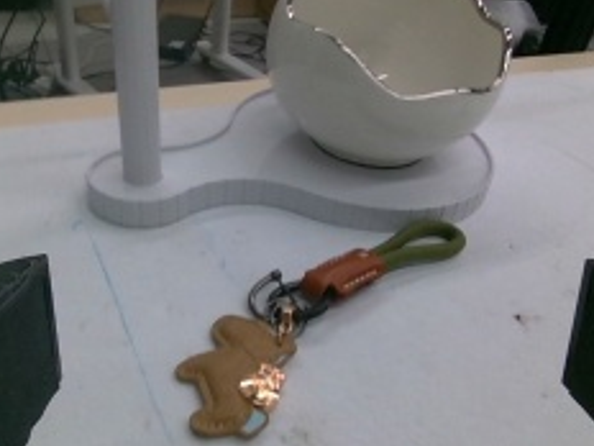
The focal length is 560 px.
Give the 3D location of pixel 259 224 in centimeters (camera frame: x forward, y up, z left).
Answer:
(29.5, -0.1, 2.0)

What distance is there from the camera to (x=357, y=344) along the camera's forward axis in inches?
9.30

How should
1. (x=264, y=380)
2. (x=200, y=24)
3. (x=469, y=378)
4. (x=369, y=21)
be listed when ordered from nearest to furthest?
(x=264, y=380) → (x=469, y=378) → (x=369, y=21) → (x=200, y=24)

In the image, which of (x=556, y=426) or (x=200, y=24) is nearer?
(x=556, y=426)

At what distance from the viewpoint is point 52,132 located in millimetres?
347

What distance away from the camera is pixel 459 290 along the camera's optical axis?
27.4cm

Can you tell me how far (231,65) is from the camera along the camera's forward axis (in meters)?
2.072

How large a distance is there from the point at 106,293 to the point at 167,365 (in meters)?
0.049

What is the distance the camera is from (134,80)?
25.5 cm

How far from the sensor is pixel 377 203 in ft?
0.993

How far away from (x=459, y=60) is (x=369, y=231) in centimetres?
12.7

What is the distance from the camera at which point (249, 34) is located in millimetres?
2435

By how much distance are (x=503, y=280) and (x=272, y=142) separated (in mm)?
152

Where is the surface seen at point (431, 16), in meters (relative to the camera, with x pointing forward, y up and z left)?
(0.358, 0.128, -0.082)

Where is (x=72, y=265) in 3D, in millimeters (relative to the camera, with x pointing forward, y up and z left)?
(250, -20, 104)

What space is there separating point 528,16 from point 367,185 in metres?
2.066

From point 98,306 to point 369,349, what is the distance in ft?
0.384

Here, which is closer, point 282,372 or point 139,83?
point 282,372

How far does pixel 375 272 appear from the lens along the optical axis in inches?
10.21

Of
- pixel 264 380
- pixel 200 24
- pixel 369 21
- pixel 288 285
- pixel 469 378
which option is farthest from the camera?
pixel 200 24

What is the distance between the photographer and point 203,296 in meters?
0.247

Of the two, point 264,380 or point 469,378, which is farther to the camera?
point 469,378

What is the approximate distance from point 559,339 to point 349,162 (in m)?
0.146
